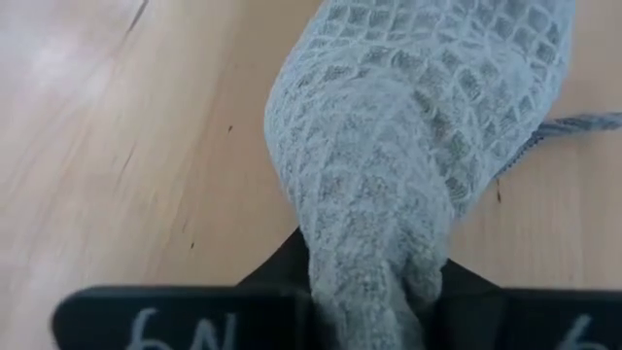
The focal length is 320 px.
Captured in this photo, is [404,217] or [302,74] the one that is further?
[302,74]

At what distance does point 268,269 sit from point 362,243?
2.0cm

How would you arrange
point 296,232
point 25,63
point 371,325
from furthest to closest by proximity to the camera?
point 25,63
point 296,232
point 371,325

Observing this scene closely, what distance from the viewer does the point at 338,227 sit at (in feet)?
0.222

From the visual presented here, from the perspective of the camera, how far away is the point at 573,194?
0.090m

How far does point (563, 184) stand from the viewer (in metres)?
0.091

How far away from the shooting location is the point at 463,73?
0.086 metres

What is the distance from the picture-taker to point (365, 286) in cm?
6.1

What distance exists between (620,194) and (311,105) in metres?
0.092

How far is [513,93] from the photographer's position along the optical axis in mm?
91

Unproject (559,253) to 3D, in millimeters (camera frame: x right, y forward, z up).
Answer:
(69, 87, -22)

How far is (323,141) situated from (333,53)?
1.25 inches

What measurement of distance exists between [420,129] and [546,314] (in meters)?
0.052

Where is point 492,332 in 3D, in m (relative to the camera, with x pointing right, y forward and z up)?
(0.022, 0.038, -0.019)

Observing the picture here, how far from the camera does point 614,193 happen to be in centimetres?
9.0

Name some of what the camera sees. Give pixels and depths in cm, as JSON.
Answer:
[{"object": "grey towel", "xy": [418, 146], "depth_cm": 7.7}]

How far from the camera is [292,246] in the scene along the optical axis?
0.076 m

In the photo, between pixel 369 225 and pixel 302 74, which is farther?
pixel 302 74
